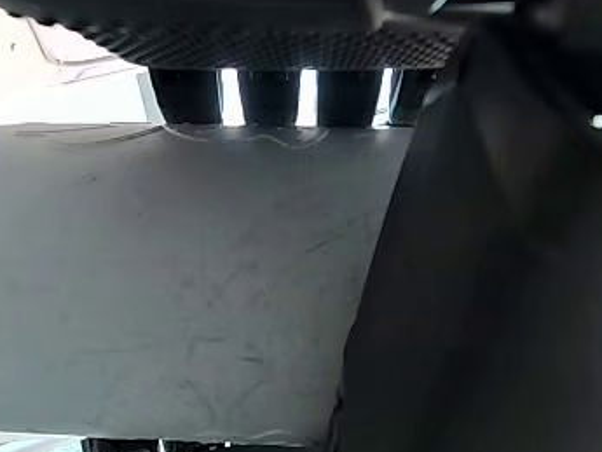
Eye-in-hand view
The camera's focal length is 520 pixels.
[request] nearer the camera? the cup at <150, 280> or point <498, 185>
[reply] point <498, 185>
[request] What is the distance between the camera and point <82, 356>?
[reply] ~3.3 inches
[request] How much distance lies between point <274, 358> and the cup at <150, 280>, point to point?
[reply] ~0.9 inches
[request] how far away is point <135, 299> from the camera in this shot
[reply] ~3.3 inches
